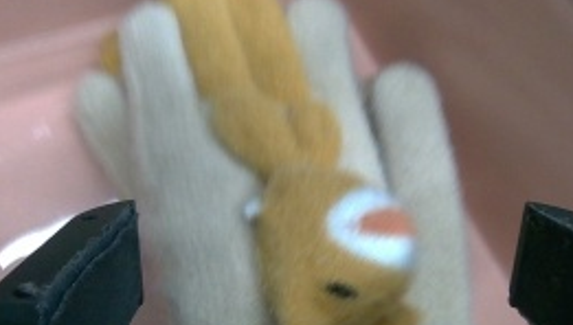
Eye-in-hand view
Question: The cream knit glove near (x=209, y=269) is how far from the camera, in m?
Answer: I'd estimate 0.117m.

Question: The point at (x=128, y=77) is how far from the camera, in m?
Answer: The depth is 0.147m.

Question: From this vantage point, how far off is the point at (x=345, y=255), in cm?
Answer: Depth: 11.0cm.

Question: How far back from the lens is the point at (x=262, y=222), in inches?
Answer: It's 4.7in away.

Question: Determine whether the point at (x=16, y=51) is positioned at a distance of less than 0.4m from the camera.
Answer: Yes

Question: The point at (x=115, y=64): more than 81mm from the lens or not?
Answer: Yes

